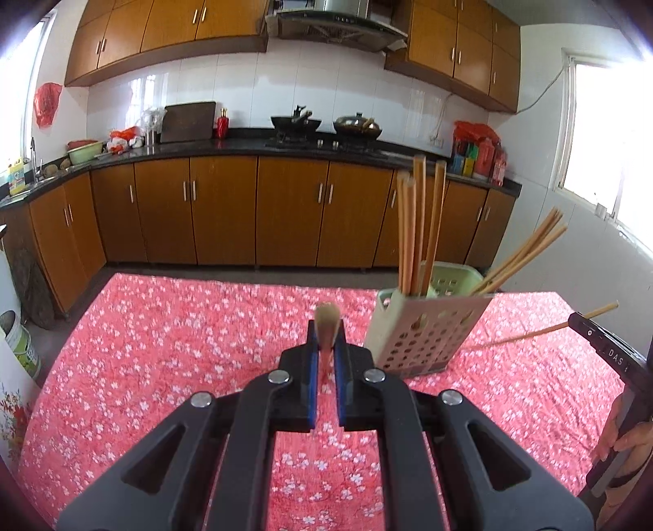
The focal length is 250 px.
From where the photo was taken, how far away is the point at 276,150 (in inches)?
47.98

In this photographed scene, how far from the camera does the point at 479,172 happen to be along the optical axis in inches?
66.05

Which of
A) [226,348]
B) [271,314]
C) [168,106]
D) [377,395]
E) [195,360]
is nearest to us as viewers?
[377,395]

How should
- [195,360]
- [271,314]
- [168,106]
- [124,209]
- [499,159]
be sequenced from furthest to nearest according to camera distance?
[499,159] > [168,106] > [124,209] > [271,314] > [195,360]

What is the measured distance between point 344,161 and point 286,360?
4.504ft

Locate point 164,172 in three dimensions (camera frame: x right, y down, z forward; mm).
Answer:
(-914, -536, 1135)

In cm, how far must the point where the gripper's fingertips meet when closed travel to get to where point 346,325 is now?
26.7

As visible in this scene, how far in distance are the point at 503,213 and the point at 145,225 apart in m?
2.637

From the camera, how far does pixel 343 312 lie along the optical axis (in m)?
0.413

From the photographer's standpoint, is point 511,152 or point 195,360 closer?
point 195,360

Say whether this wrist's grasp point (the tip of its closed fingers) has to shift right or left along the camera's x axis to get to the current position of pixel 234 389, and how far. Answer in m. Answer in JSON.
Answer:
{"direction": "left", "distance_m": 0.110}

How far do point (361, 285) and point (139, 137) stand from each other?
2.031 m

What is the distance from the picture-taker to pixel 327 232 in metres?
1.529

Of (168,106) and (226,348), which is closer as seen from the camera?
(226,348)

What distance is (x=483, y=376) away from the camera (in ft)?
1.028

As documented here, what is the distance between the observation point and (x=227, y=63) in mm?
1286

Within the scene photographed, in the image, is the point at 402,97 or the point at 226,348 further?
the point at 402,97

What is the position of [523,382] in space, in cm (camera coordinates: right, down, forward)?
(33.7, 19.8, 29.5)

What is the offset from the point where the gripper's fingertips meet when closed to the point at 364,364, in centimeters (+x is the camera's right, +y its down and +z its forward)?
(1.5, 0.2, -4.2)

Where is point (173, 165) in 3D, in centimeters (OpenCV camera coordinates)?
(-84.7, -56.4, 113.0)

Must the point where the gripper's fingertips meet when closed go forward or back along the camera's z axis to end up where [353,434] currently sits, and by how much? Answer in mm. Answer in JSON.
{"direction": "forward", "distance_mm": 103}

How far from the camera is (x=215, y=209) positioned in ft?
4.347

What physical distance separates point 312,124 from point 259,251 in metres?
0.857

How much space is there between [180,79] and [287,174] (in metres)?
1.292

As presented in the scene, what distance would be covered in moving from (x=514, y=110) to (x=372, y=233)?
69.32 inches

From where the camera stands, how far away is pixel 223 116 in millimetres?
1454

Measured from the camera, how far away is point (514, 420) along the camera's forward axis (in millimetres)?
236
